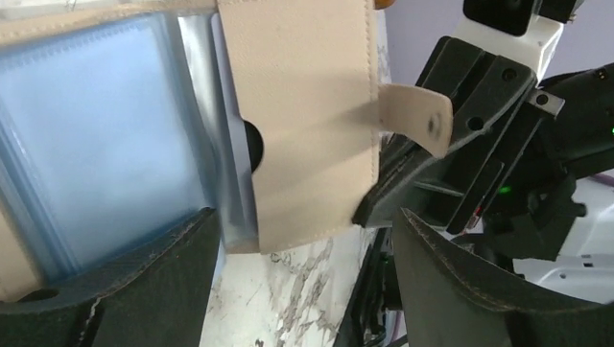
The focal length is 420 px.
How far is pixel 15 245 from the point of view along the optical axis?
0.098 metres

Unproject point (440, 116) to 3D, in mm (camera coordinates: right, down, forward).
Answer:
(55, -23, 166)

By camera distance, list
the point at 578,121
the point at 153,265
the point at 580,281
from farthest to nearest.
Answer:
the point at 580,281 > the point at 578,121 > the point at 153,265

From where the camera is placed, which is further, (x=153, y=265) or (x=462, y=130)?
(x=462, y=130)

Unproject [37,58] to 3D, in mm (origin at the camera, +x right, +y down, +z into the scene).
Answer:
(-59, -25, 92)

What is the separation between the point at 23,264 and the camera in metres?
0.099

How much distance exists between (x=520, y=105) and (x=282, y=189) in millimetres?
151

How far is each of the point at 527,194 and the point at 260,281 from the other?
0.214m

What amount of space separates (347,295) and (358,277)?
0.039 meters

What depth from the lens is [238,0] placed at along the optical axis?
0.131 metres

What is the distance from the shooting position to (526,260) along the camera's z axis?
0.383m

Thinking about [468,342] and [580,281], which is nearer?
[468,342]

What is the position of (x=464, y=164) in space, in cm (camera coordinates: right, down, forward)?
(8.8, -0.5, 22.8)

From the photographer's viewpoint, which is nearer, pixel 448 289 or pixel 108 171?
pixel 448 289

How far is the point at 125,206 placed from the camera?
117mm

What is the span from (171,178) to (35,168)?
0.132 ft

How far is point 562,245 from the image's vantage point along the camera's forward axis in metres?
0.318

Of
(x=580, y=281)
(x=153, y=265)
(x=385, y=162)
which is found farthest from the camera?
(x=580, y=281)

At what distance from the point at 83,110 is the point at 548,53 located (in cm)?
23.9

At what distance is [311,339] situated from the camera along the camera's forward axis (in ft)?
0.959

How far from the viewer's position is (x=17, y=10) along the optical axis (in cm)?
10.5

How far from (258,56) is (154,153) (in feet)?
0.153

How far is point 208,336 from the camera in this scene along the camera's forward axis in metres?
0.178
